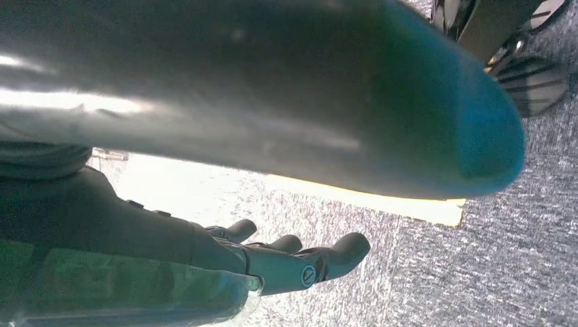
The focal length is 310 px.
(1) how far away is the surface at (557, 270) from the camera in this shot
Report lengths in centimeters. Format: JSON
Solution: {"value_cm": 42.1}
(2) Say the depth of the surface at (535, 253). Report lengths in centimeters. Format: JSON
Solution: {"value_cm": 44.0}
(3) What is the depth value of the surface at (559, 113) in centimeters? Format: JSON
Solution: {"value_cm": 45.0}
(4) How far off is the surface at (573, 181) from whoever took this picture in centimeters? Format: JSON
Solution: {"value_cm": 42.6}
